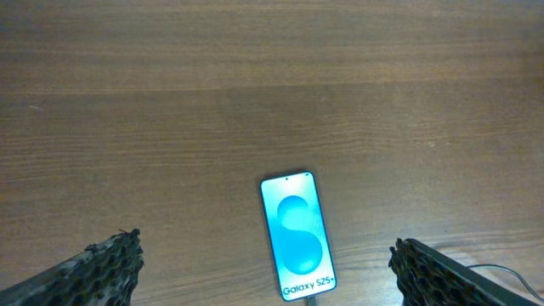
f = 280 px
<question>Give the lateral move that would center the gripper on the phone.
(1) left 36 mm
(2) right 36 mm</question>
<answer>2</answer>
<question>How far must you still advance to be level with the phone?
(1) 380 mm
(2) 203 mm</question>
<answer>2</answer>
